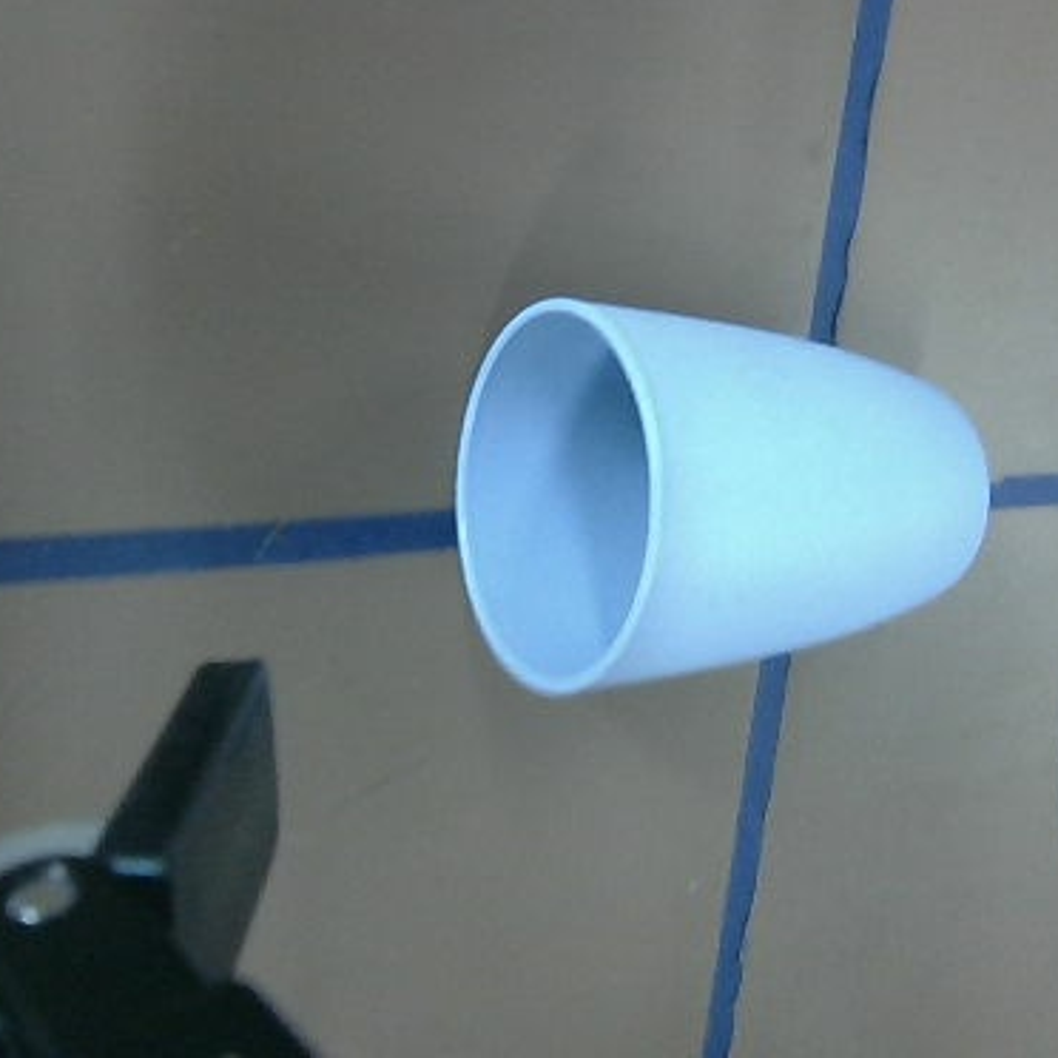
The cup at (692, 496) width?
Somewhere near 7.0 centimeters.

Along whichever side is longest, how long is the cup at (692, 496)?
I'd guess 11.7 centimeters.

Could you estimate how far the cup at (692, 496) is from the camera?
Maybe 24.0 centimeters.

